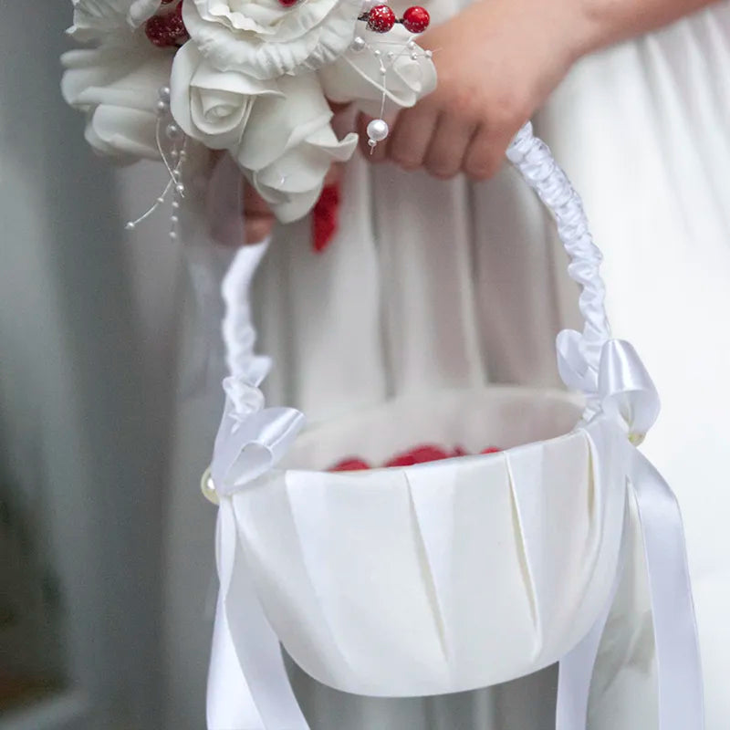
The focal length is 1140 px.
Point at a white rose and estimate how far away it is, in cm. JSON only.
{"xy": [292, 146], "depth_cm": 43.6}
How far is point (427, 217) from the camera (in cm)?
53.4
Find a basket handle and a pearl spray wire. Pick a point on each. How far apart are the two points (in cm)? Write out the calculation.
Basket handle: pixel (578, 251), depth ≈ 47.3 cm
Pearl spray wire: pixel (169, 161), depth ≈ 47.0 cm
Difference across the image ≈ 17.3 cm
Depth difference = 47.3 − 47.0 = 0.3 cm
Straight-line distance = √(difference across the image² + depth difference²) = √(17.3² + 0.3²) = 17.3 cm
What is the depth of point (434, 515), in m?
0.404
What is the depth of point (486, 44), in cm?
49.7
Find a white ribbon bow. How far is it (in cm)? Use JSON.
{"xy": [610, 382], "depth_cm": 43.0}
